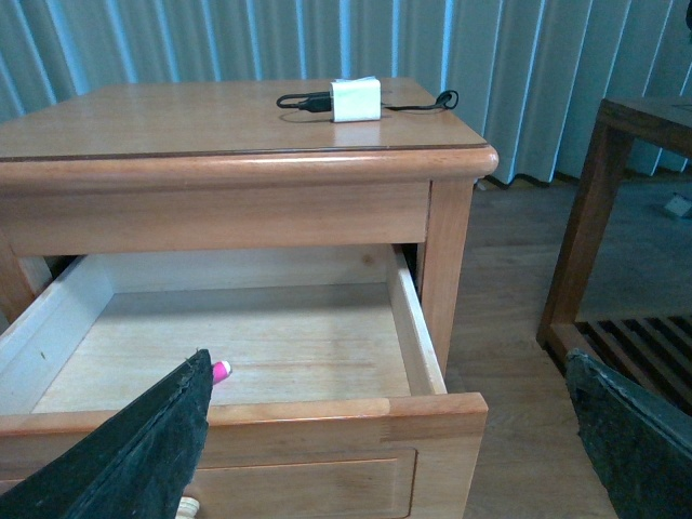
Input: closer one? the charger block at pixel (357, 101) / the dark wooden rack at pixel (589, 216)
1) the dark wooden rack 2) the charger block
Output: 2)
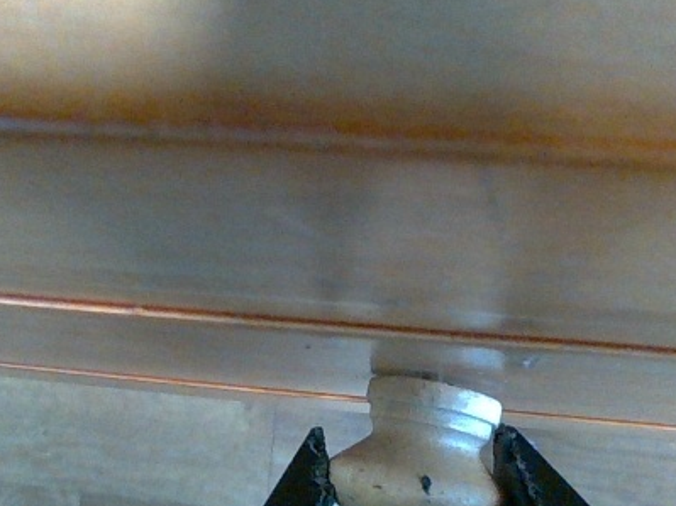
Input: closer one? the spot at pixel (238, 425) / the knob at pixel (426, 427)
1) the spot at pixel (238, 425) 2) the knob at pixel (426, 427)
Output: 2)
